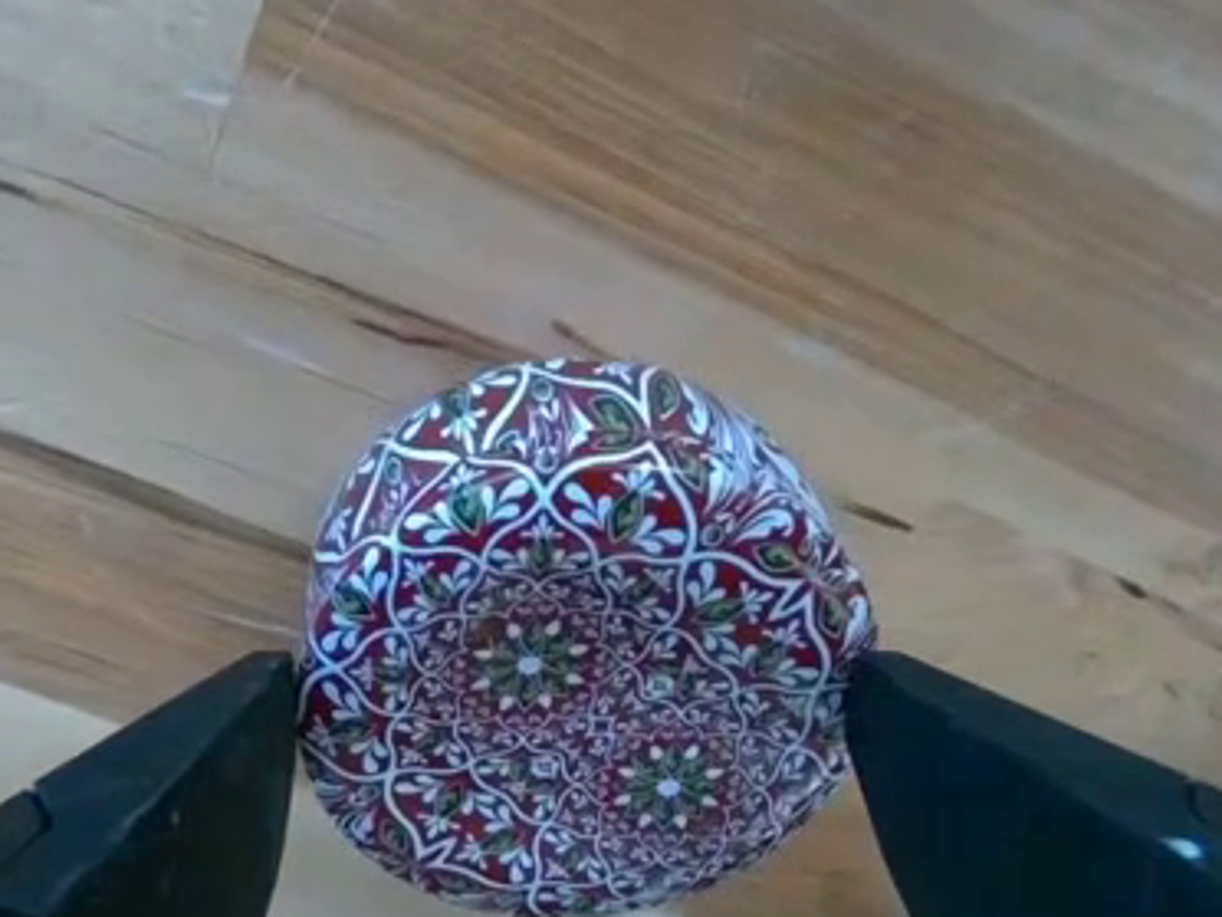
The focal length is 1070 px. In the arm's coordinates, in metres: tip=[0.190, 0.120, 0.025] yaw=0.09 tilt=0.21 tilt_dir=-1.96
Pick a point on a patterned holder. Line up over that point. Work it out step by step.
Patterned holder: at (576, 642)
Where the gripper would land: (597, 692)
Gap right in the image ≈ -0.002 m
Gap up in the image ≈ 0.008 m
Image right, in the arm's axes = (cos(yaw), sin(yaw)) = (cos(0.09), sin(0.09)) = (0.996, 0.090)
Image up, in the arm's axes = (-sin(yaw), cos(yaw)) = (-0.090, 0.996)
Move = gap right · image right + gap up · image up = -0.002 · (0.996, 0.090) + 0.008 · (-0.090, 0.996) = (-0.003, 0.008) m
Goal = tip + move = (0.190, 0.120) + (-0.003, 0.008) = (0.187, 0.128) m
Length of the move = √((-0.003)² + 0.008²) = 0.009 m
Lined up before moving (within 0.02 m)? 0.009 < 0.02, so yes
